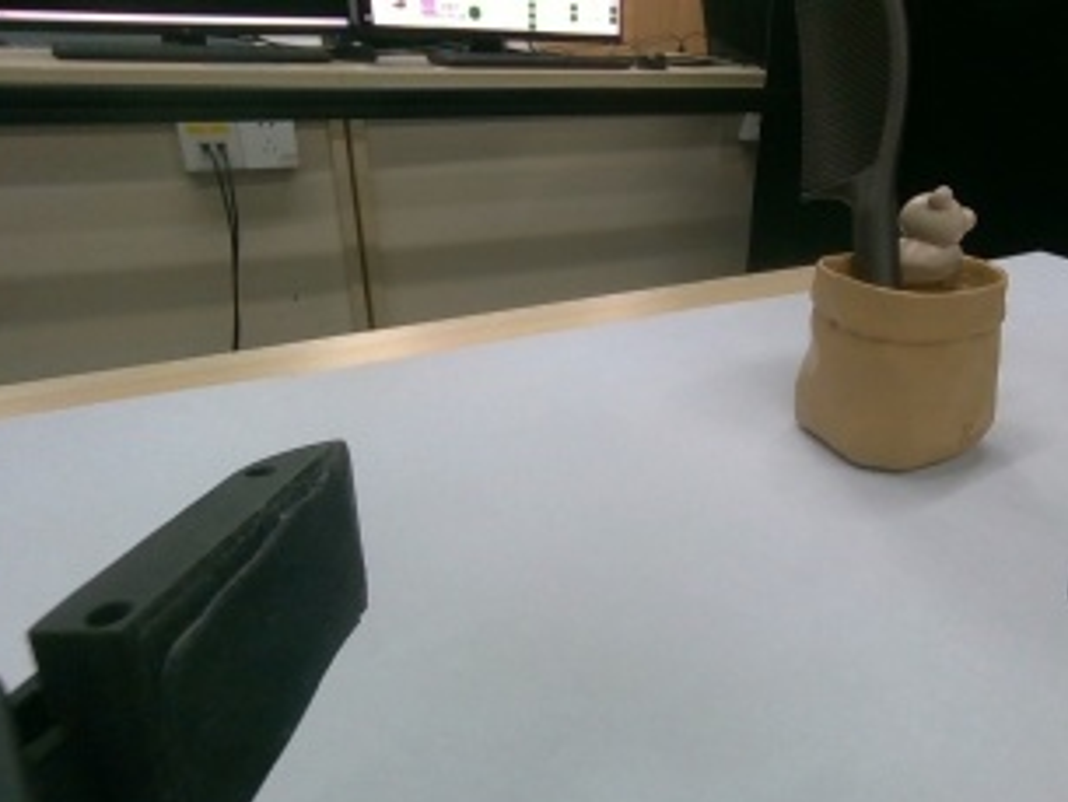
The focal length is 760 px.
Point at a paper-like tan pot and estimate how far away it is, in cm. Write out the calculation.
Position in the image: (894, 383)
Opposite edges: (810, 351), (994, 369)
Size in the image = sqrt((994 - 810)**2 + (369 - 351)**2) = 185 px
True size ~ 7.4 cm
Distance = focal length * true size / size in the image = 760 * 7.4 / 185 = 30.4 cm
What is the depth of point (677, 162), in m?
1.723
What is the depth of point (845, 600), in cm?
24.4
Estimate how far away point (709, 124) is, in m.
1.723
